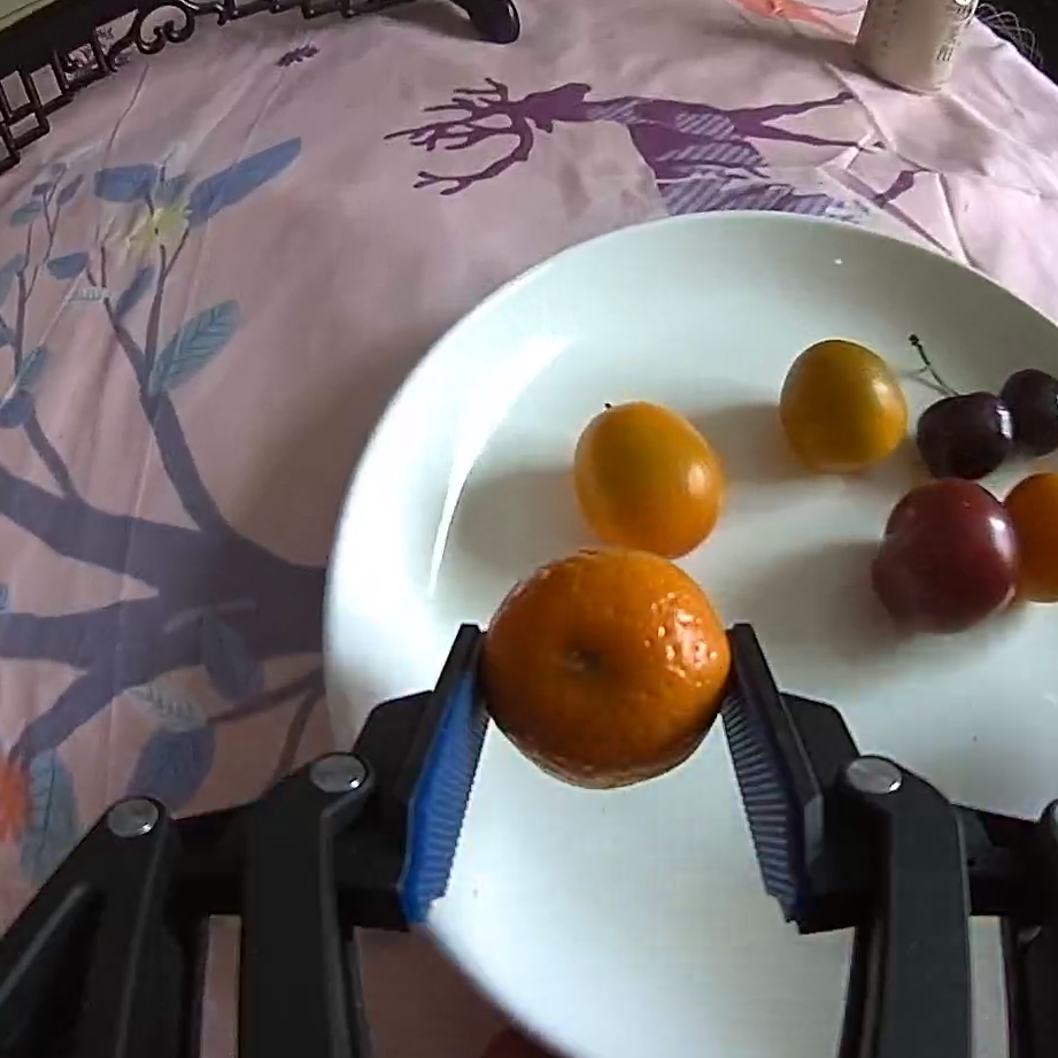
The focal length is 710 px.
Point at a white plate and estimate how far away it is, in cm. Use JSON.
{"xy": [617, 921], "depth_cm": 13.0}
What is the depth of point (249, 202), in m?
0.257
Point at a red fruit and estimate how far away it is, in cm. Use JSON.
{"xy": [943, 569], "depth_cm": 15.4}
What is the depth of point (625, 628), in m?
0.100
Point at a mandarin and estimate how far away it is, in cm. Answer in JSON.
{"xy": [604, 657], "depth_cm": 9.8}
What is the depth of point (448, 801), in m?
0.082
